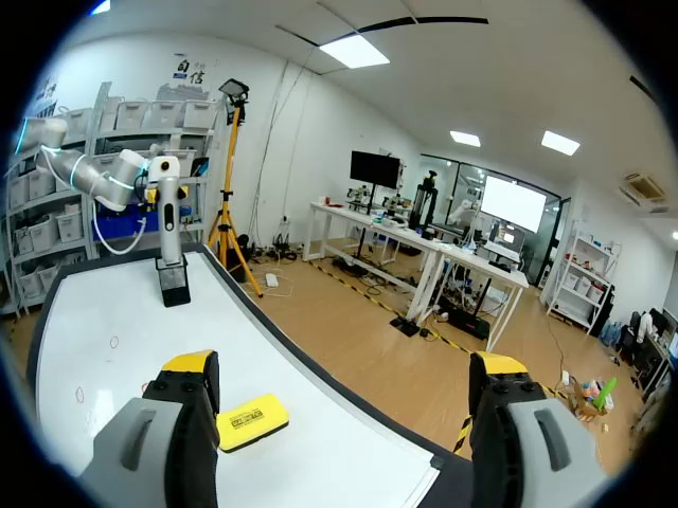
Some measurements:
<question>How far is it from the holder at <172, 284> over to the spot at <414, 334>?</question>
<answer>5.9 ft.</answer>
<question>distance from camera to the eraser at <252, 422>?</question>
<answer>0.7 ft.</answer>
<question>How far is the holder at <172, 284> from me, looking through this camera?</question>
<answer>1.3 ft.</answer>
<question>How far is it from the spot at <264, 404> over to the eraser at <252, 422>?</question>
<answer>0.1 ft.</answer>
